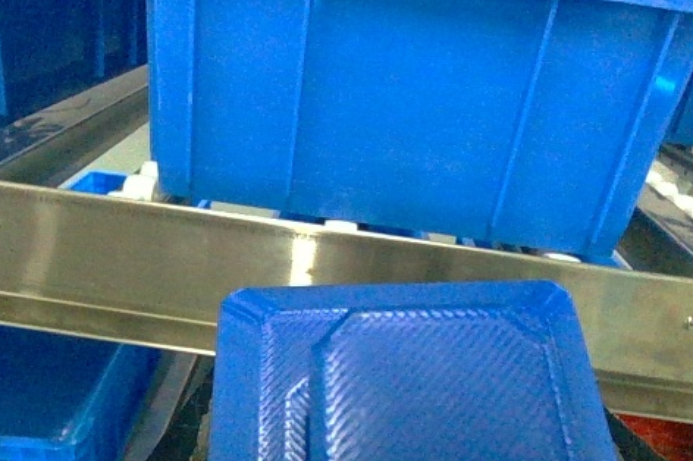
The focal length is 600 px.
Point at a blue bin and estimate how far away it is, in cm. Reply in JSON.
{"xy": [291, 35], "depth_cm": 33.8}
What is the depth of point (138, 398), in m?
0.92
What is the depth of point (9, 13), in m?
0.46
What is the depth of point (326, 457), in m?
0.06
